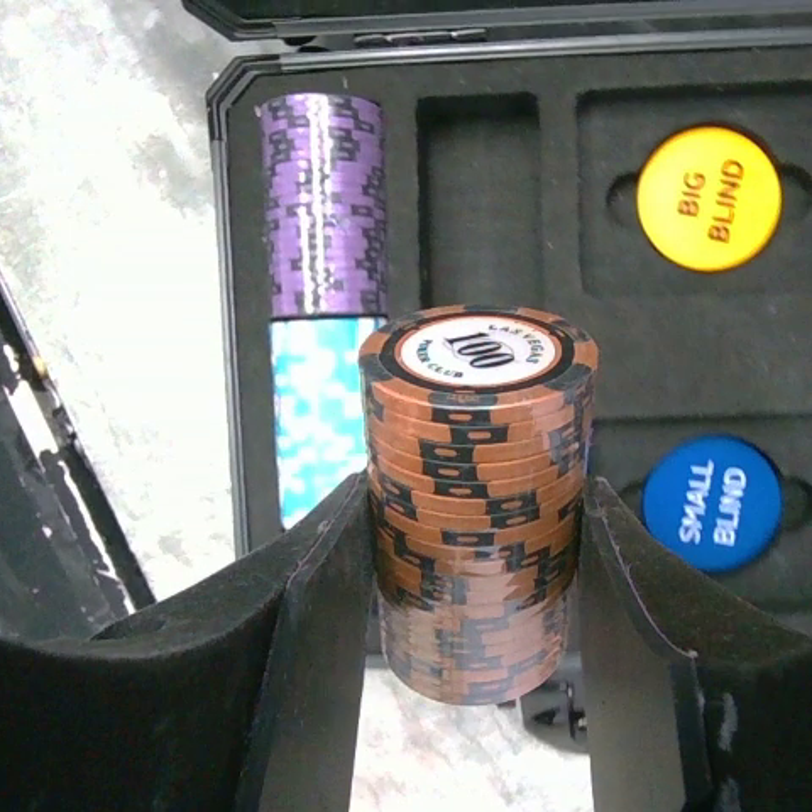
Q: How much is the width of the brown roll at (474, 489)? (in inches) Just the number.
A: 1.4
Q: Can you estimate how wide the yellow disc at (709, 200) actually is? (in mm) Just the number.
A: 49
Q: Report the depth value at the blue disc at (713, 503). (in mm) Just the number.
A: 259
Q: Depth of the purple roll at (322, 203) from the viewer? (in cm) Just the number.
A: 22.6
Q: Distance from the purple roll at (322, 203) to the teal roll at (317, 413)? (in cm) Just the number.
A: 6.5
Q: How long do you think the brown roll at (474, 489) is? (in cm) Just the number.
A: 7.4
